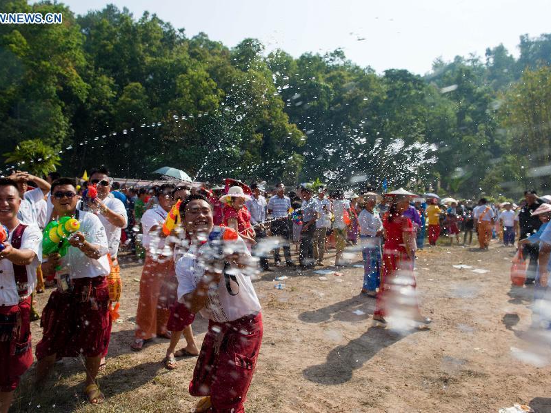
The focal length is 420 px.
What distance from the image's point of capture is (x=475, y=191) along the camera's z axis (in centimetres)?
4341

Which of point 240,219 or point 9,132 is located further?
point 9,132

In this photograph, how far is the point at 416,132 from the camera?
40.9 m

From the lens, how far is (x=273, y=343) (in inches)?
200

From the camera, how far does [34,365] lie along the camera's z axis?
13.7 ft

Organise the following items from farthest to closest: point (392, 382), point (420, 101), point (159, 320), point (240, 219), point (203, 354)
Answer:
point (420, 101) → point (240, 219) → point (159, 320) → point (392, 382) → point (203, 354)

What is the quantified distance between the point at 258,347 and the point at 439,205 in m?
17.6

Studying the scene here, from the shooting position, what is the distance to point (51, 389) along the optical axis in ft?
12.0

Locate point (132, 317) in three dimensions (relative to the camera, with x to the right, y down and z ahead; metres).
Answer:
(-2.01, 1.56, 5.84)

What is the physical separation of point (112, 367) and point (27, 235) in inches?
75.5

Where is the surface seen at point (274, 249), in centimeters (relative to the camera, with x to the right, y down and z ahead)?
(-2, 110, 1064)

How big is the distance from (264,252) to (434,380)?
6.88 meters

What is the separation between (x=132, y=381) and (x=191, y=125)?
15.7 m

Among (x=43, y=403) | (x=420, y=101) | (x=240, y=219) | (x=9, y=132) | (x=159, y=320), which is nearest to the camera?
(x=43, y=403)

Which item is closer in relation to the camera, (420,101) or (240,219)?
(240,219)

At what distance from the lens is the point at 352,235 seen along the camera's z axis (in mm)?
13481

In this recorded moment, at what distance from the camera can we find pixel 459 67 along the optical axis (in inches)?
1964

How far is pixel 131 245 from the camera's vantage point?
1154 cm

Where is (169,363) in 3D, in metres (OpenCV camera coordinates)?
(-1.07, 1.57, 4.20)

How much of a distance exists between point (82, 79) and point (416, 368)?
95.5ft

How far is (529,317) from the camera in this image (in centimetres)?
650

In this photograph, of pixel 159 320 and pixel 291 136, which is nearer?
pixel 159 320

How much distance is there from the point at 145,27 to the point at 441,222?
2471 centimetres
